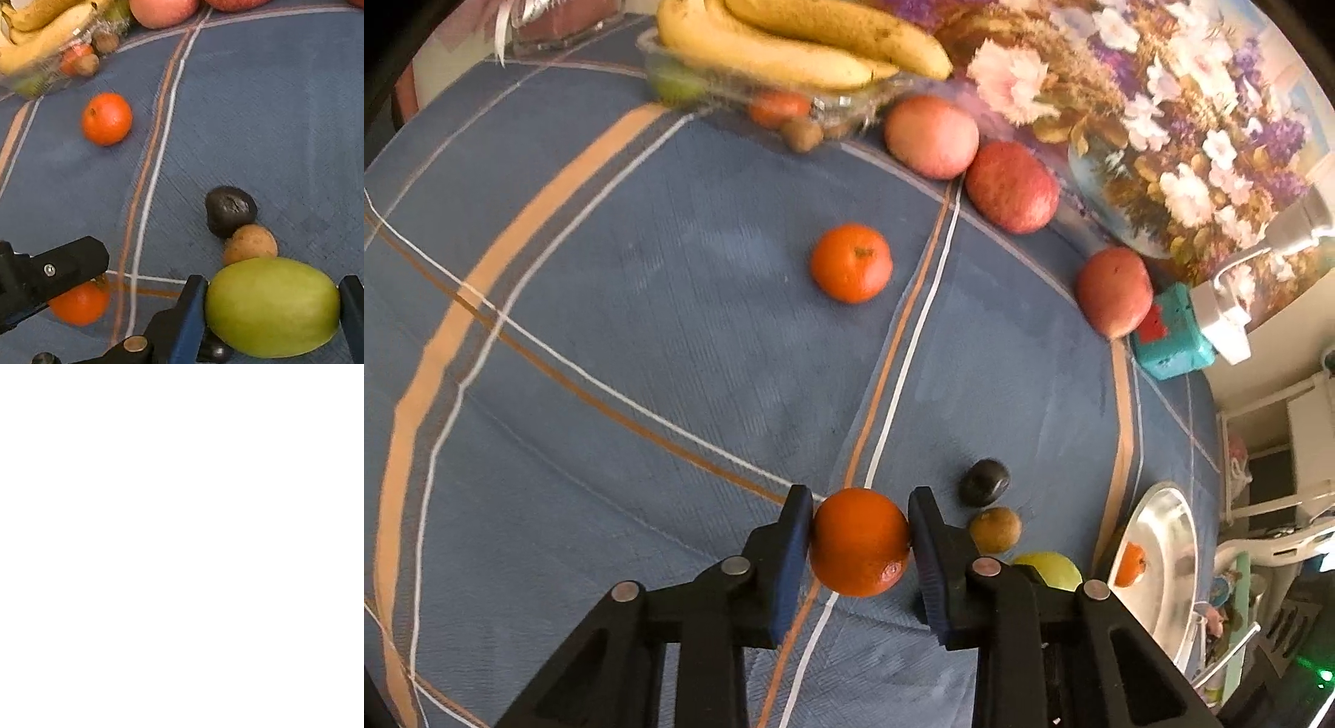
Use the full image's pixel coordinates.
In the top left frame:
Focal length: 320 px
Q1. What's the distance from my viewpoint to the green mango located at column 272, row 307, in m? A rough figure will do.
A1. 0.09

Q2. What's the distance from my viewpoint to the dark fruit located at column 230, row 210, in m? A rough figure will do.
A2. 0.15

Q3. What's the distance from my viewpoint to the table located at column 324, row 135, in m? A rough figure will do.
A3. 0.16

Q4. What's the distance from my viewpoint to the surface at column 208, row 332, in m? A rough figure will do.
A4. 0.13

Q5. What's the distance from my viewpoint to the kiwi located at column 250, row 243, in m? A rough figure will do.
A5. 0.14

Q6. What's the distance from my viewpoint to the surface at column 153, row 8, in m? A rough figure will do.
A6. 0.28

